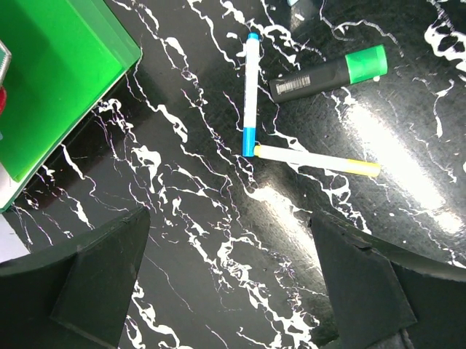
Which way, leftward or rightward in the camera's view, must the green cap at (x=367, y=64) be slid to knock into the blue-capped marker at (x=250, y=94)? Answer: leftward
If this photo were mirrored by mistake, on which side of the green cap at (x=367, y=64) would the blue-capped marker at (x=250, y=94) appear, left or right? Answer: right
